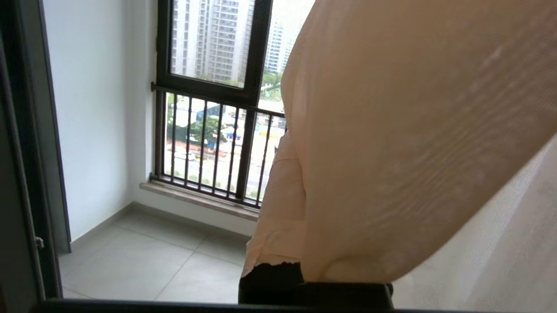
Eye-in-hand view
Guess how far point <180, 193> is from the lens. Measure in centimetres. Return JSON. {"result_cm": 220}
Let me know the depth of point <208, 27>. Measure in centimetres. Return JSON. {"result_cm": 184}
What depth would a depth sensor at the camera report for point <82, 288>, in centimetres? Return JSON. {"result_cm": 158}
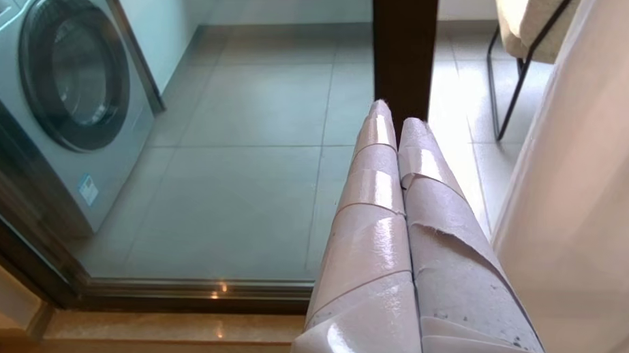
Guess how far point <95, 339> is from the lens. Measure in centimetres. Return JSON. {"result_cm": 128}
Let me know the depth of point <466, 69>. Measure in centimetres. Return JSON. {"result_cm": 178}
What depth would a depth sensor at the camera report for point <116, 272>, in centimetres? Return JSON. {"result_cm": 123}
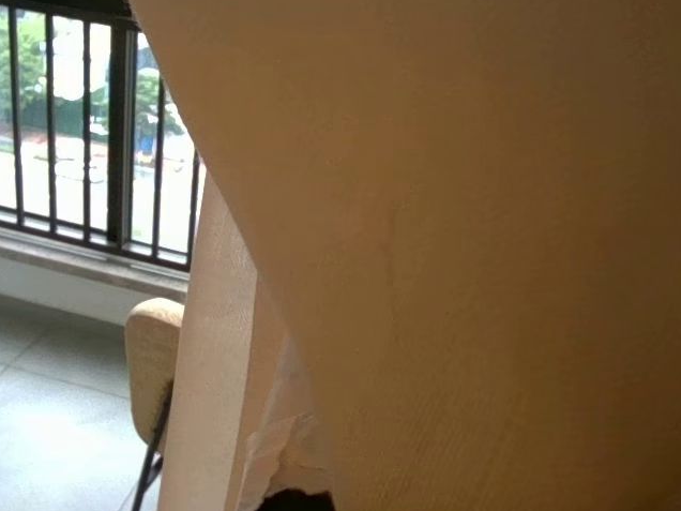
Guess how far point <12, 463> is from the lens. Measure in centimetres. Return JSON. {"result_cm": 180}
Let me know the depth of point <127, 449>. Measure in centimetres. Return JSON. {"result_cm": 191}
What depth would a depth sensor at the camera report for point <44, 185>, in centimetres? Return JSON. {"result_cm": 223}
